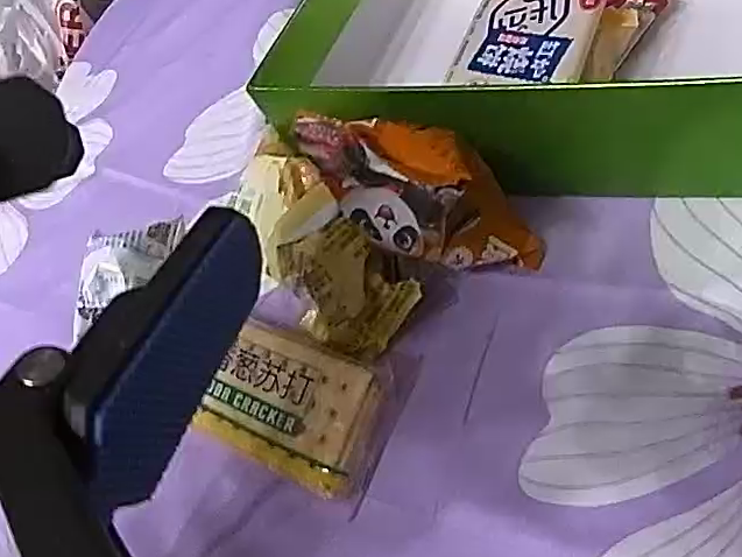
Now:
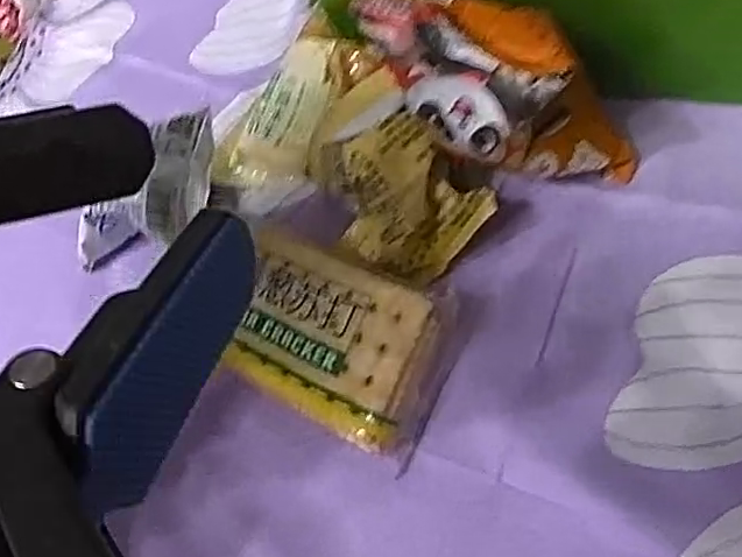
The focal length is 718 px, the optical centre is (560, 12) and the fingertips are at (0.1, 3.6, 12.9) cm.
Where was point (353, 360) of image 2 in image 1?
[309, 423]
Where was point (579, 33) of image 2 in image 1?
[482, 146]
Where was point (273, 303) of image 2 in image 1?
[242, 379]
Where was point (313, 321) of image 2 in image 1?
[275, 392]
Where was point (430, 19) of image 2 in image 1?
[355, 141]
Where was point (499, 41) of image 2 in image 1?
[409, 158]
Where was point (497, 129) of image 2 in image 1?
[414, 230]
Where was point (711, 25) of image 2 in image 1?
[599, 131]
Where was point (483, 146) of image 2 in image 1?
[404, 243]
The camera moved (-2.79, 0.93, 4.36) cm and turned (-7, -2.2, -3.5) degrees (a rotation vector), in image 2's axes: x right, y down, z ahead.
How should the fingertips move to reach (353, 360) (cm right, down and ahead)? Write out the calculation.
In image 1: (309, 423)
Lens distortion: too large to triangulate
Depth ≈ 19.8 cm
Right of the camera ≈ -6.5 cm
Down from the camera ≈ 10.8 cm
From the fingertips = (right, down, depth) − fingertips = (-6.5, 10.8, 19.8) − (0.1, 3.6, 12.9) = (-6.6, 7.2, 6.9) cm
Would closing now pinch that exact spot? no
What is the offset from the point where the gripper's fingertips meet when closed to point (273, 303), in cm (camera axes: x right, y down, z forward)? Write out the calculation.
In image 1: (242, 379)
Lens distortion: too large to triangulate
Depth ≈ 21.6 cm
Right of the camera ≈ -9.8 cm
Down from the camera ≈ 9.9 cm
From the fingertips = (right, down, depth) − fingertips = (-9.8, 9.9, 21.6) − (0.1, 3.6, 12.9) = (-9.9, 6.3, 8.7) cm
Would closing now pinch that exact spot? no
